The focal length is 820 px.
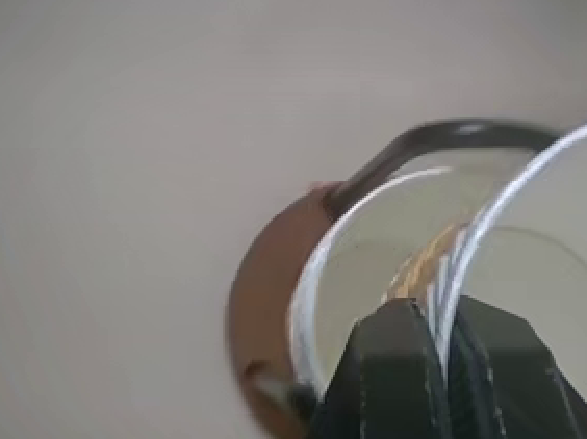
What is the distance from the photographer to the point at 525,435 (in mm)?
65

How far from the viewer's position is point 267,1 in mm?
303

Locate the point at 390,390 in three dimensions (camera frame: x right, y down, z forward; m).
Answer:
(0.008, 0.015, 0.071)

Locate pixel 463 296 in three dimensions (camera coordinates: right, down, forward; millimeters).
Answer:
(18, 8, 86)

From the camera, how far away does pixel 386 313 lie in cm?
8.6

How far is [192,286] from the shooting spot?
28.6 cm

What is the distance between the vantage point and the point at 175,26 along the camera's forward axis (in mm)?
298

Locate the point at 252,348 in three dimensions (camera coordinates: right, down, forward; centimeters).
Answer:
(-1.4, 4.4, 28.2)

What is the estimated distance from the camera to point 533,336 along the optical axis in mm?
78

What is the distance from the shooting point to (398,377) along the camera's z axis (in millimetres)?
72

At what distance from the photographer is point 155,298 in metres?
0.284

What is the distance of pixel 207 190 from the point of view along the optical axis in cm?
29.1
